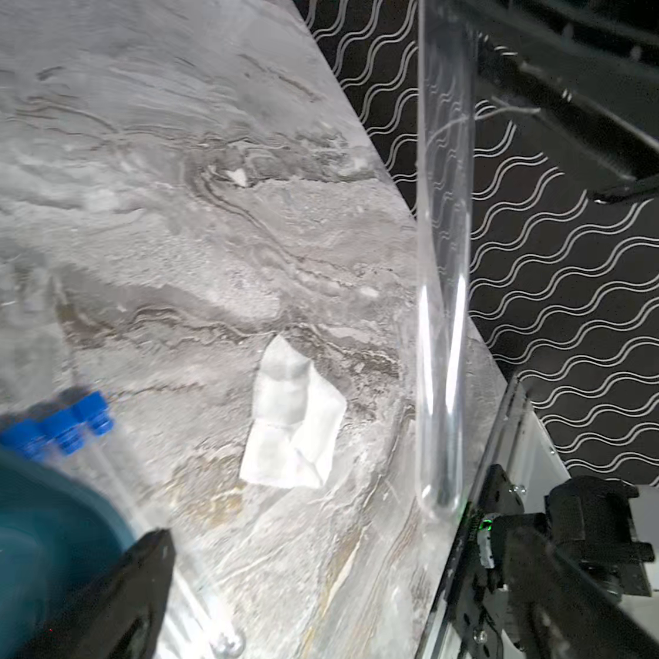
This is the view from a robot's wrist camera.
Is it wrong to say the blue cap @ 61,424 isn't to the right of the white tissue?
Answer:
no
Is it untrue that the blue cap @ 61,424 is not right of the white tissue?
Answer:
no
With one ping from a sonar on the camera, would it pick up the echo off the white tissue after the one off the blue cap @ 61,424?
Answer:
yes
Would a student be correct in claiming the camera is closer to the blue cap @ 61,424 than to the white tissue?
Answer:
yes
